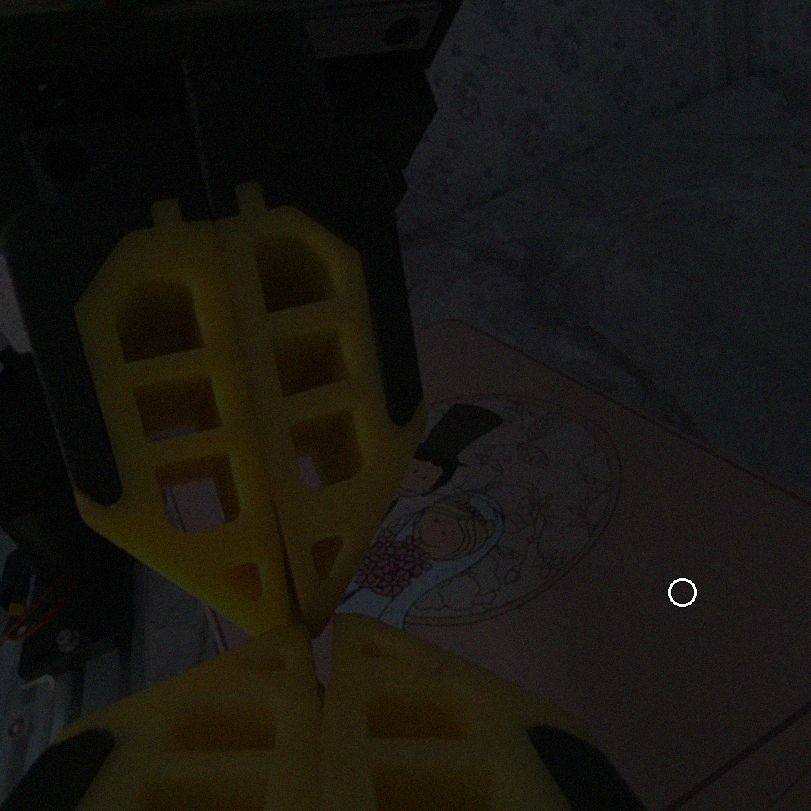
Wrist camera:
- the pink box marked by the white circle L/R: right
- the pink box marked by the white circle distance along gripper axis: 0.074 m
